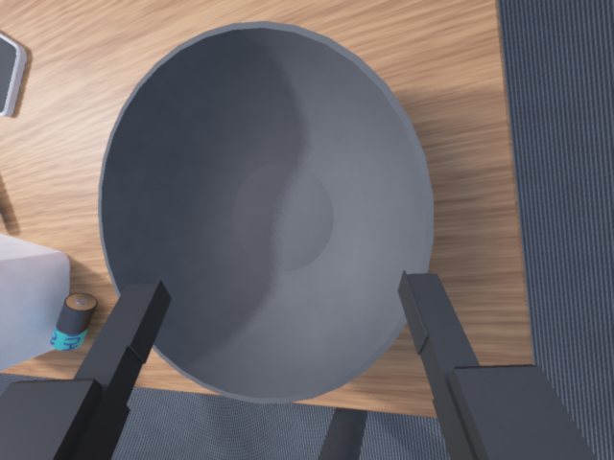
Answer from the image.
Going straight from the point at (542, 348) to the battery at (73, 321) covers 40.6 inches.
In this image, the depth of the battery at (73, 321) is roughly 10.6 inches.
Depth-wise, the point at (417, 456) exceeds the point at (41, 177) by 24.5 inches.
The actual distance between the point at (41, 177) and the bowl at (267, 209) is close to 10.4 inches.
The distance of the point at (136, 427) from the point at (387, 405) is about 64.1 inches.
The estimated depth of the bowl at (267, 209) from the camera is 8.4 inches.
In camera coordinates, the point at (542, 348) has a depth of 31.0 inches.
